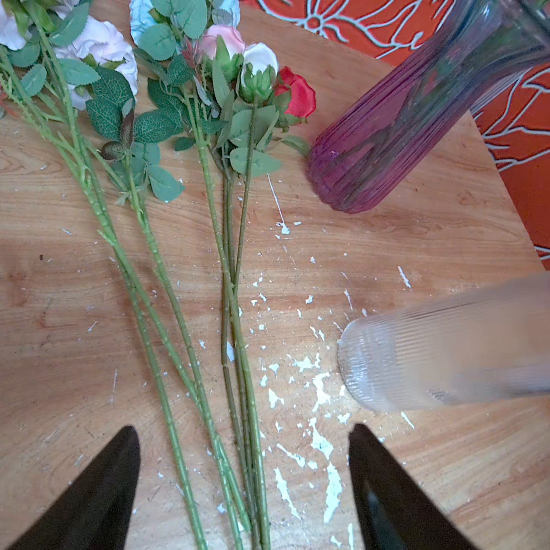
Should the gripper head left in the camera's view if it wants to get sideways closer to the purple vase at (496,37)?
No.
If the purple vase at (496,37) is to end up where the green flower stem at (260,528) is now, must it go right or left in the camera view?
Left.
